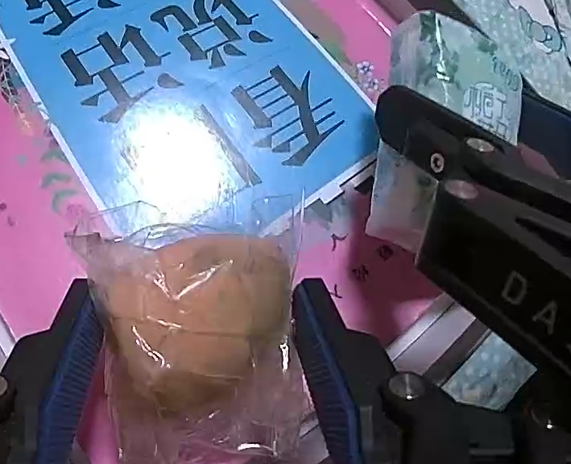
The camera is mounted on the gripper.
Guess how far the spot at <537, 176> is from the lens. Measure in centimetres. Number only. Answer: 9.9
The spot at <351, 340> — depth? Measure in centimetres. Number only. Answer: 9.7
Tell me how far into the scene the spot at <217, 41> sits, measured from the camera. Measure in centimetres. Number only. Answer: 19.1
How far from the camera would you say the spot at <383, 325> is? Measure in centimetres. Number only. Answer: 17.2
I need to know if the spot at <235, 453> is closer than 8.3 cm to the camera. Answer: nope
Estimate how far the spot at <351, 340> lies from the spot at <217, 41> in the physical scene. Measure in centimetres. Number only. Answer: 14.3
